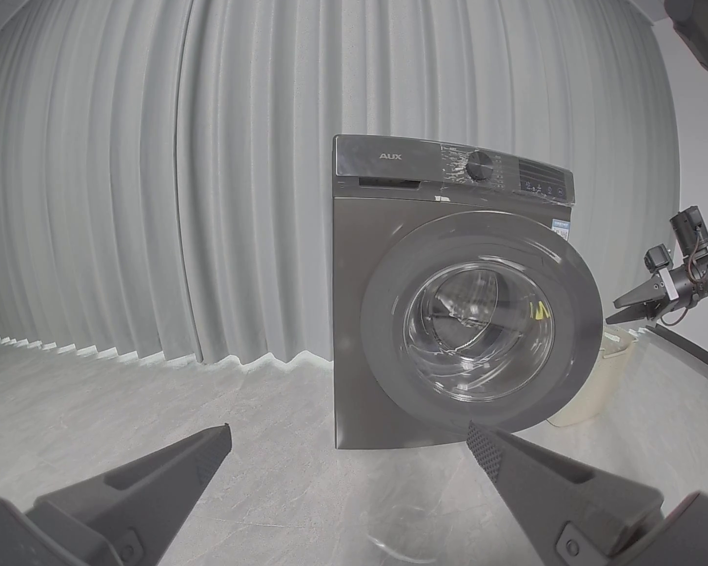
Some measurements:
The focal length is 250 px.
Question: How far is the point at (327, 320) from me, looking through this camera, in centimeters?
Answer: 110.2 centimeters

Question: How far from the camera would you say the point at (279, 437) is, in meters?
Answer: 0.732 meters

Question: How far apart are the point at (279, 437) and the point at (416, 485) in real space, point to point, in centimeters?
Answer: 46.1 centimeters

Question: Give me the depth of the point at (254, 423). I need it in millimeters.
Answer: 780 millimeters

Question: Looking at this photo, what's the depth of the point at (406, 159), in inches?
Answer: 18.5 inches

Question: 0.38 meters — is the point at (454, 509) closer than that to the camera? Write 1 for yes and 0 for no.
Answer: 0

